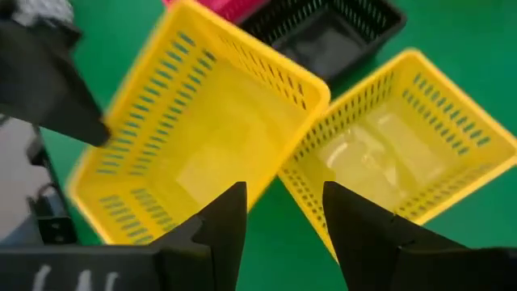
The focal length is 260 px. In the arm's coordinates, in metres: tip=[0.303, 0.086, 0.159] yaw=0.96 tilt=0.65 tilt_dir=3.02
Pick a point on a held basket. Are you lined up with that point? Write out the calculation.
Held basket: at (195, 137)
Going straight down, the gripper lands at: (325, 196)
Gap right in the picture ≈ -0.088 m
Gap up in the picture ≈ 0.044 m
Picture right, in the arm's axes = (cos(yaw), sin(yaw)) = (cos(0.96), sin(0.96)) = (0.574, 0.819)
Picture up, in the arm's axes = (-sin(yaw), cos(yaw)) = (-0.819, 0.574)
Move = gap right · picture right + gap up · picture up = -0.088 · (0.574, 0.819) + 0.044 · (-0.819, 0.574) = (-0.087, -0.047) m
New position = tip + move = (0.303, 0.086) + (-0.087, -0.047) = (0.216, 0.039) m
Distance to move = √((-0.087)² + (-0.047)²) = 0.099 m
Lined up (within 0.02 m)? 0.099 ≥ 0.02, so no
